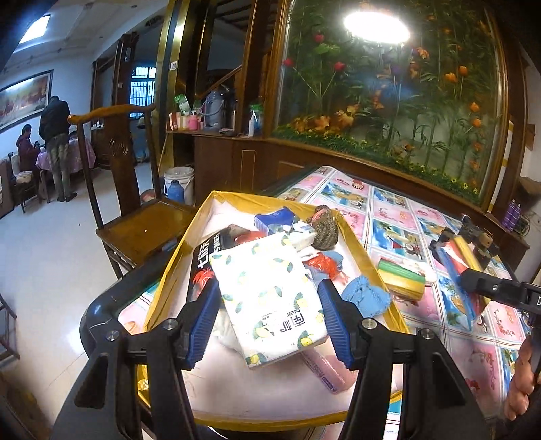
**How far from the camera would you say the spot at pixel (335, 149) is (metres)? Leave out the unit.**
1.360

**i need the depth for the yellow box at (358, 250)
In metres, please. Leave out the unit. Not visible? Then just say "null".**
0.284

